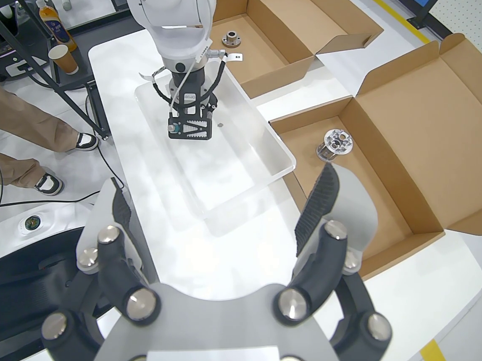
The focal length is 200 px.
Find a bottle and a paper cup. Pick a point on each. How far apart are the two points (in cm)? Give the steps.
Bottle: at (48, 14), depth ≈ 71.9 cm
Paper cup: at (59, 55), depth ≈ 73.6 cm
Offset in the image plane ≈ 17.1 cm
Depth offset = 73.6 − 71.9 = 1.7 cm
Straight-line distance = √(offset in the image plane² + depth offset²) = √(17.1² + 1.7²) = 17.2 cm
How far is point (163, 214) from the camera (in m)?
0.398
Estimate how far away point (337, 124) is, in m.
0.490
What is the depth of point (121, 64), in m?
0.546
